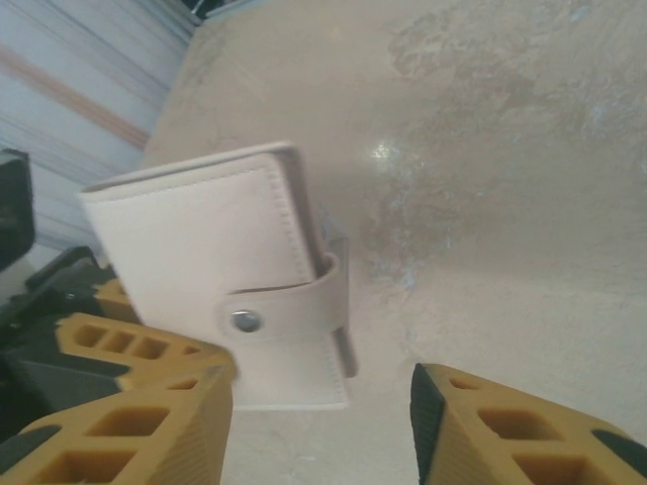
The in-plane displacement between the gripper axis and the beige card holder at (223,262) amounts to 33 millimetres to the left and 7 millimetres up.
Depth-wise, along the approach, the small metal rivet at (246,320) lies in front of the fingers by 40 millimetres.
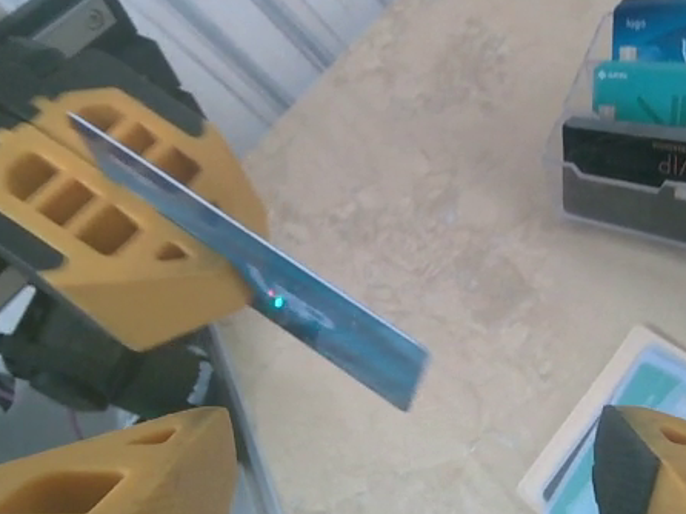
Depth-wise, along the approach, the teal credit card at (657,93) lies in front of the fingers by 256 millimetres.
